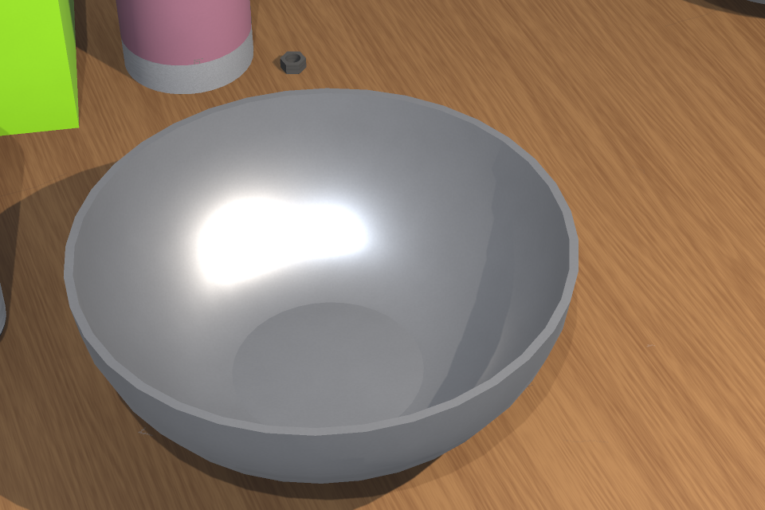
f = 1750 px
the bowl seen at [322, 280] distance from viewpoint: 64 cm
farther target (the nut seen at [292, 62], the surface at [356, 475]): The nut seen at [292, 62]
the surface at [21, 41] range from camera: 69 cm
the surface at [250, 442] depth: 52 cm
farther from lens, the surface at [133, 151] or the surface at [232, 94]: The surface at [232, 94]
